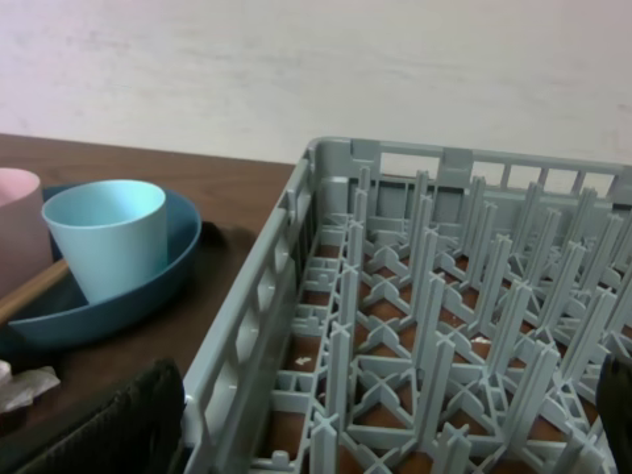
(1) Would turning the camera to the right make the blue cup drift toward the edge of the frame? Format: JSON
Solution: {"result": "yes"}
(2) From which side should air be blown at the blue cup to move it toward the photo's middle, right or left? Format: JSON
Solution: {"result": "left"}
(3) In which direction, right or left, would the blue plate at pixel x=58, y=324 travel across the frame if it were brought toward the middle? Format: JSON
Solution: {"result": "right"}
